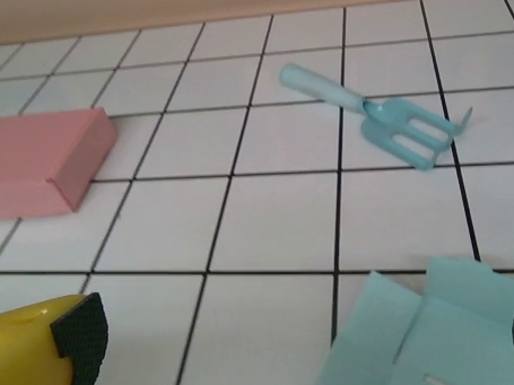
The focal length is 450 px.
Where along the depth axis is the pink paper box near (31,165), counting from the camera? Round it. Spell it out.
Forty centimetres
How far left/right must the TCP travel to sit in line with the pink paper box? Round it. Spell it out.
Twenty-four centimetres left
